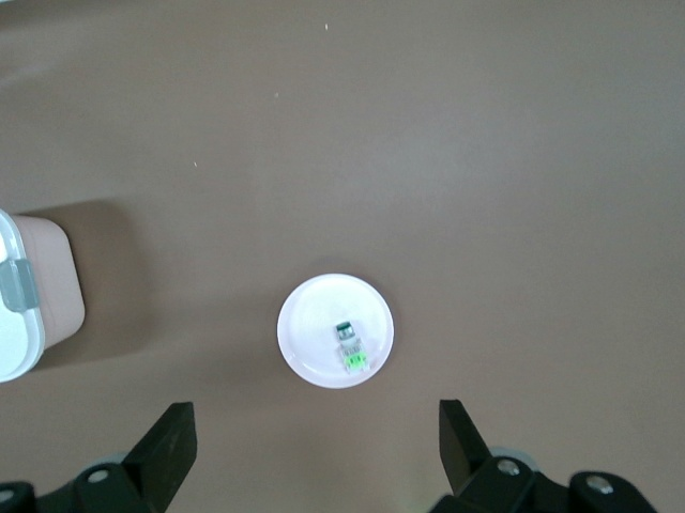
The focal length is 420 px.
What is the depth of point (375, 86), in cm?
63.8
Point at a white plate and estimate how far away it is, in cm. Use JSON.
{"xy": [329, 299], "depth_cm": 66.5}
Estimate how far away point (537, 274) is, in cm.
65.9
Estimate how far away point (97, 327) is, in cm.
68.2
